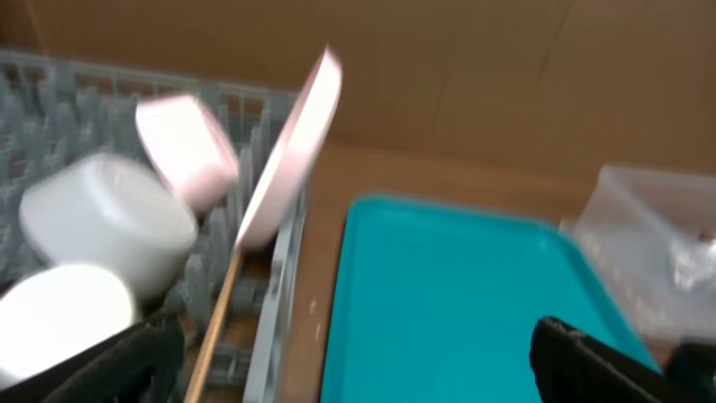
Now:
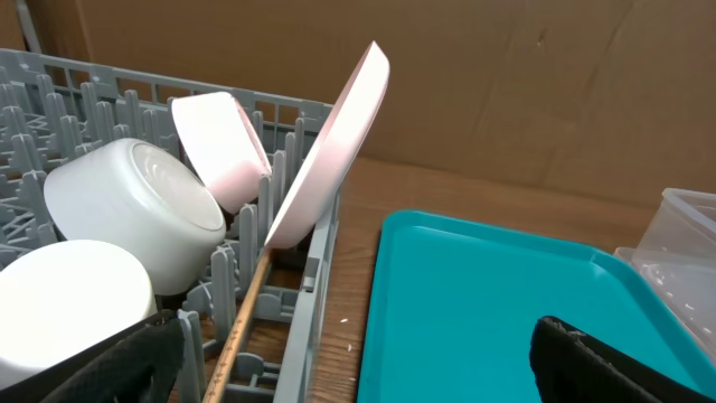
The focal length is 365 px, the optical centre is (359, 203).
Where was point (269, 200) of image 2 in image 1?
[237, 197]
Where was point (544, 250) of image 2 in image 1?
[497, 227]
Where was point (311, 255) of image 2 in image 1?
[275, 257]
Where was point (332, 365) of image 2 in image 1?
[302, 347]
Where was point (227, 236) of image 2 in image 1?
[201, 232]
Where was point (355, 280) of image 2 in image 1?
[322, 266]
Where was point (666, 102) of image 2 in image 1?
[611, 81]
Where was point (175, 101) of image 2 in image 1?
[139, 108]
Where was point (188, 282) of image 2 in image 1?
[167, 282]
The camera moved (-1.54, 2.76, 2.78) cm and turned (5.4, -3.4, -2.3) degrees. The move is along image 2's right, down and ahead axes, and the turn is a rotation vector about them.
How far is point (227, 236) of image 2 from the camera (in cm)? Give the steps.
In image 1: (201, 232)
Lens distortion: small
With the camera's turn undone = (201, 232) rotated by (-5.4, 3.4, 2.3) degrees = (223, 260)
Disparity in y = 260 - 236 = 24 px
Pixels from centre = 260 - 203 = 57 px
Depth = (focal length * move down - pixels from centre * move ahead) / disparity = (365 * 2.76 - 57 * 2.78) / 24 = (1007.4 - 158.46) / 24 = 848.94 / 24 = 35.4 cm
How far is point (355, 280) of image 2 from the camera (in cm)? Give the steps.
In image 1: (322, 266)
Lens distortion: small
With the camera's turn undone = (322, 266) rotated by (-5.4, 3.4, 2.3) degrees = (340, 301)
Disparity in y = 301 - 280 = 21 px
Pixels from centre = 301 - 203 = 98 px
Depth = (focal length * move down - pixels from centre * move ahead) / disparity = (365 * 2.76 - 98 * 2.78) / 21 = (1007.4 - 272.44) / 21 = 734.96 / 21 = 35.0 cm
